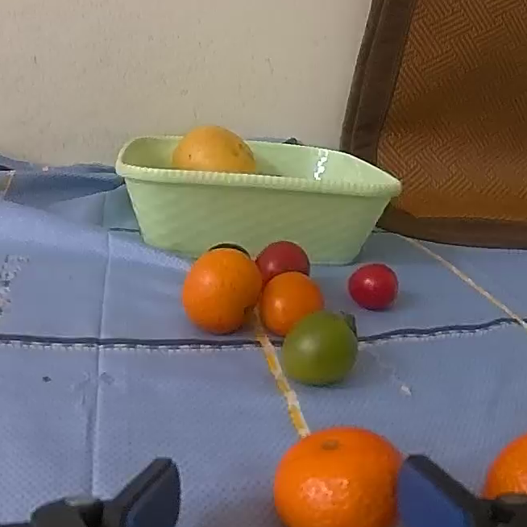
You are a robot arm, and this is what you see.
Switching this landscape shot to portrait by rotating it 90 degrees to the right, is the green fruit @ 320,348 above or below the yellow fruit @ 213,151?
below

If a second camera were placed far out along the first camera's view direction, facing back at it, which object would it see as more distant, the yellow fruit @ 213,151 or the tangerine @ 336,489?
the tangerine

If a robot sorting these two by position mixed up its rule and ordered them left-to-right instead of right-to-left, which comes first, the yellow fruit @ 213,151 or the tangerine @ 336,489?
the yellow fruit

